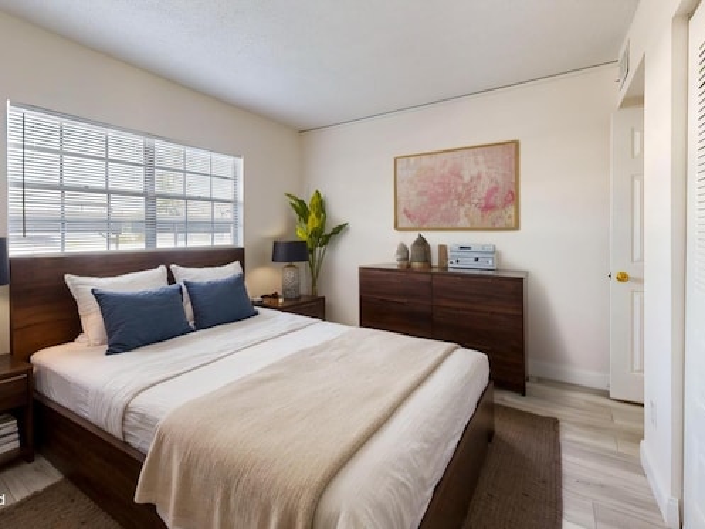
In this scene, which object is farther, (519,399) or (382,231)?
(382,231)

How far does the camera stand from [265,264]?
4194 mm

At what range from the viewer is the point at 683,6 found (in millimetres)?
1553

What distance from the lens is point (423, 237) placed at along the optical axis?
12.6 feet

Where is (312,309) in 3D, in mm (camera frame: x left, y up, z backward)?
(454, -500, -4026)

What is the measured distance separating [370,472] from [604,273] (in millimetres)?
2883

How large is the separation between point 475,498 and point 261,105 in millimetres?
3692

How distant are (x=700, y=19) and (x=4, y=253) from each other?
338 centimetres

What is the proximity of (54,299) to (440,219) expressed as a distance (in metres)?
3.31

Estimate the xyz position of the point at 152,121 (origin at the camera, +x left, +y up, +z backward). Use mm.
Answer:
(1683, 1201, -2957)

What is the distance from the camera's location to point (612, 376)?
2964mm

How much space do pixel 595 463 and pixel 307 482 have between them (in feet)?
6.35

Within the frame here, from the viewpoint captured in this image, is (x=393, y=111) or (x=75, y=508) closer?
(x=75, y=508)

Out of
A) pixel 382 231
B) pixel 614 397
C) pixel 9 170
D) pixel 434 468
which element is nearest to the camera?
pixel 434 468

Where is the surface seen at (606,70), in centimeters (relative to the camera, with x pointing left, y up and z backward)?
(-199, 153, -303)

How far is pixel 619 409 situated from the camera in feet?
9.25

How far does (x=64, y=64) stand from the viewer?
2.40 metres

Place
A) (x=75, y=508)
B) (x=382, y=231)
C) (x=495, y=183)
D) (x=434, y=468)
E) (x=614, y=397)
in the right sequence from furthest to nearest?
(x=382, y=231) → (x=495, y=183) → (x=614, y=397) → (x=75, y=508) → (x=434, y=468)

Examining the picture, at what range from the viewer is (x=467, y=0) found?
2.17m

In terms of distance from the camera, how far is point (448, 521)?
1419mm

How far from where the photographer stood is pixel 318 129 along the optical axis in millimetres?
4515

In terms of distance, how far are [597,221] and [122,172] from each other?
3.87 m
